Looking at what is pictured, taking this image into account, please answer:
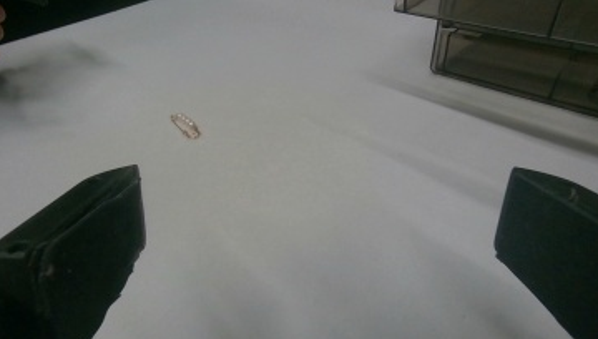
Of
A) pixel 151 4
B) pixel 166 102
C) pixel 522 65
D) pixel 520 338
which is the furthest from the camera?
pixel 151 4

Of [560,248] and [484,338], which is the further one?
[484,338]

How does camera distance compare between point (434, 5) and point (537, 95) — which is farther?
point (537, 95)

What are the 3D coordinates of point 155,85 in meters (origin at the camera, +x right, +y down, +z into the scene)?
(-0.130, -0.076, 0.319)

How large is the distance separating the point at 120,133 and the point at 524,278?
262 millimetres

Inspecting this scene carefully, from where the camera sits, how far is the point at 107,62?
36.8 cm

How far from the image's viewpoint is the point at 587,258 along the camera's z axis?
74mm

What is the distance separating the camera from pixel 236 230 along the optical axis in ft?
0.61

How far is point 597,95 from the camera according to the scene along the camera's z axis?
0.22m

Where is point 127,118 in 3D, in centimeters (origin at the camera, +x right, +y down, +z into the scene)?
(-13.7, -4.0, 27.8)

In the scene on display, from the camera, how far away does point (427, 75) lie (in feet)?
0.95

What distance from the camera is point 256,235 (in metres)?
0.18

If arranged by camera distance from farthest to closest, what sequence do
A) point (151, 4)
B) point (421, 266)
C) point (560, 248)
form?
point (151, 4) → point (421, 266) → point (560, 248)

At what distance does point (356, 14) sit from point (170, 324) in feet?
1.23

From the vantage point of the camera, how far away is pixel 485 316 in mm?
144

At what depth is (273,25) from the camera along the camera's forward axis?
0.40m

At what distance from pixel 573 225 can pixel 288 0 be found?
0.46 m

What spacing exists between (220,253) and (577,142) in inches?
8.30

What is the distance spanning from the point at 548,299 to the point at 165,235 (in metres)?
0.16

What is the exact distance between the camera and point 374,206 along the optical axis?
0.626 feet

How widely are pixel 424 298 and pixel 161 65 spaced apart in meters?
0.32

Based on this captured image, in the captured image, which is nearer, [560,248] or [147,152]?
[560,248]

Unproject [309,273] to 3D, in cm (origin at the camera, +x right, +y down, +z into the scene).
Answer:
(0.5, 4.7, 16.4)
